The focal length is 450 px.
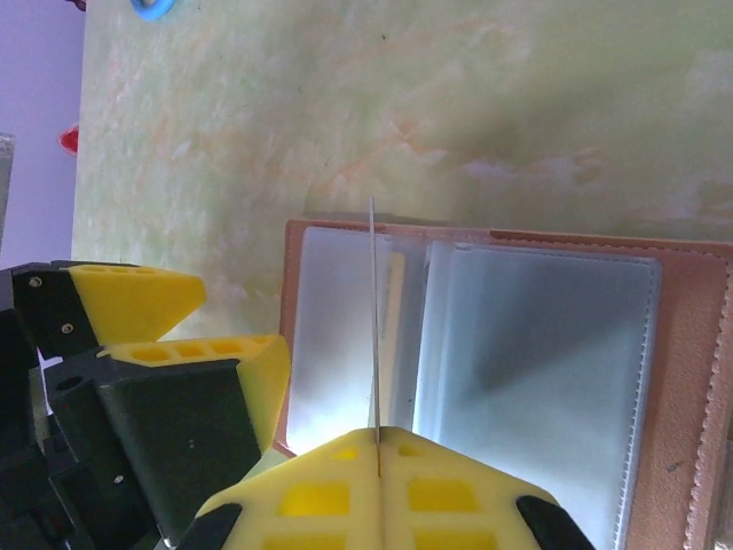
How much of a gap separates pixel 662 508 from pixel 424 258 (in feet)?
0.29

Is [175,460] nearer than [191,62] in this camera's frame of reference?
Yes

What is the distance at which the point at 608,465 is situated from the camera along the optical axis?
0.11m

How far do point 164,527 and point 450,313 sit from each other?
0.10 meters

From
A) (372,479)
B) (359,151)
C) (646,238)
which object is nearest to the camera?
(372,479)

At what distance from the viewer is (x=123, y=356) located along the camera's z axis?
125mm

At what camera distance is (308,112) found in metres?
0.20

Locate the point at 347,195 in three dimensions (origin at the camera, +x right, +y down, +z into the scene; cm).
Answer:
(-0.9, -3.2, 18.1)

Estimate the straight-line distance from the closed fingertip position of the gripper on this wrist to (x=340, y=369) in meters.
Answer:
0.08

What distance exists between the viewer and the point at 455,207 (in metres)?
0.14

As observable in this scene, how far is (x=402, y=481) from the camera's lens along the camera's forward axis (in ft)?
0.23

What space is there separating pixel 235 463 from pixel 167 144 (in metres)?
0.26

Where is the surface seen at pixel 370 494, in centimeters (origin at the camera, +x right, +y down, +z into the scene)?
(0.0, 3.2, 6.5)

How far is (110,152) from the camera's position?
41.5 cm

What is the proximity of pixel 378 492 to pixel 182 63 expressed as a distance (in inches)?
12.61

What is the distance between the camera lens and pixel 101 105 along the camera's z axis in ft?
1.44

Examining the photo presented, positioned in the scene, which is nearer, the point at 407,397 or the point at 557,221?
the point at 557,221

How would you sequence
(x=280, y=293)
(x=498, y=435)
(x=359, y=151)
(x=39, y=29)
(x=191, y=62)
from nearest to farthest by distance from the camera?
(x=498, y=435) < (x=359, y=151) < (x=280, y=293) < (x=191, y=62) < (x=39, y=29)

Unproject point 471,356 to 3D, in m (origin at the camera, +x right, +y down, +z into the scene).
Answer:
(0.030, 0.024, 0.133)

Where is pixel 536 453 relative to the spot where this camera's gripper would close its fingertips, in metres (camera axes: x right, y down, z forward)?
(0.044, 0.012, 0.028)

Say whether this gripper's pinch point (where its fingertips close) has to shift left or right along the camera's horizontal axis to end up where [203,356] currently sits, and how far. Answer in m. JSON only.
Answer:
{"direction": "left", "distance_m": 0.052}

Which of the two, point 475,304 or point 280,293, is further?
point 280,293

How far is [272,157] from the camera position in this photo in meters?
0.22

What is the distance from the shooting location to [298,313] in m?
0.19

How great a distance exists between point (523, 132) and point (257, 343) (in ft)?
0.36

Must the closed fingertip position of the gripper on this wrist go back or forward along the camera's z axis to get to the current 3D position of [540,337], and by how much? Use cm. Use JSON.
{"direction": "forward", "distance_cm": 2.8}

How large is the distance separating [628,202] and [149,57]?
36.7 centimetres
